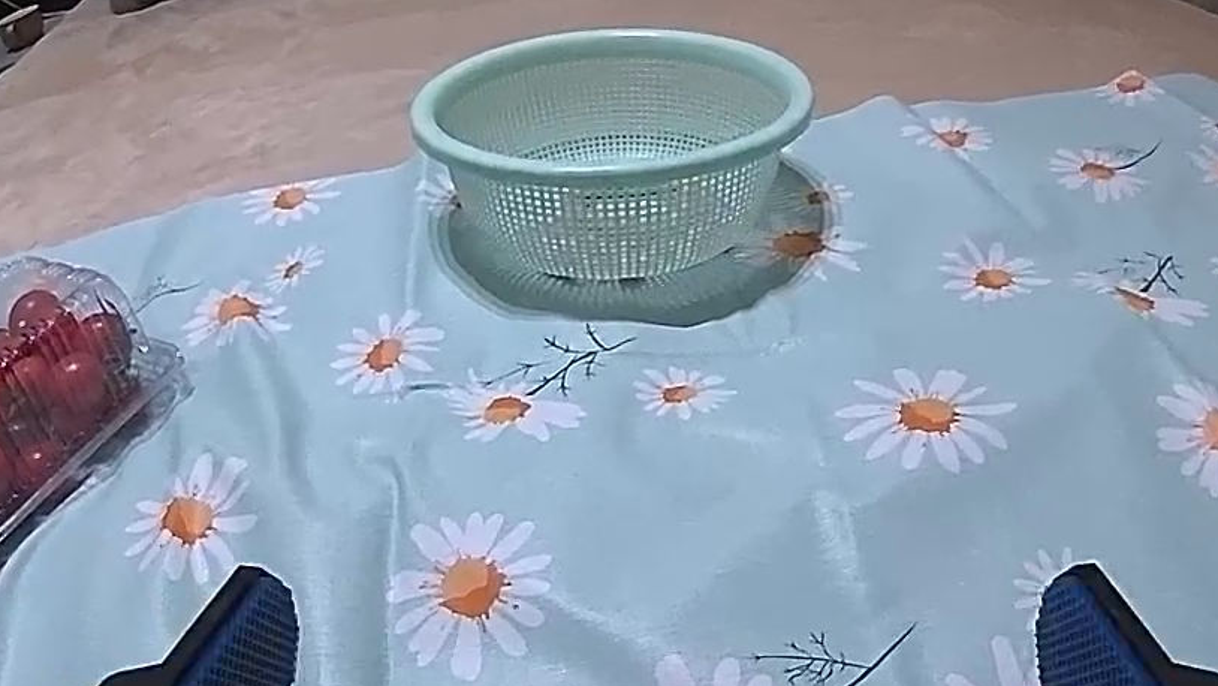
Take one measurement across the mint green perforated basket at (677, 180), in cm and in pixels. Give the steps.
Physical size ≈ 16.1 cm
Opposite edges: (427, 154), (777, 154)
Size in pixels = 777 − 427 = 350 px
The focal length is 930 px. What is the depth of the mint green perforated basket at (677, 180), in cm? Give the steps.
Depth = focal length × physical size ÷ size in pixels = 930 × 16.1 ÷ 350 = 42.8 cm
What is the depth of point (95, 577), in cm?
30.1
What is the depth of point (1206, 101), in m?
0.573
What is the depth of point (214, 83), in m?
0.817
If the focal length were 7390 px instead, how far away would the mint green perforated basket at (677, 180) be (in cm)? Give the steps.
Depth = focal length × physical size ÷ size in pixels = 7390 × 16.1 ÷ 350 = 339.9 cm
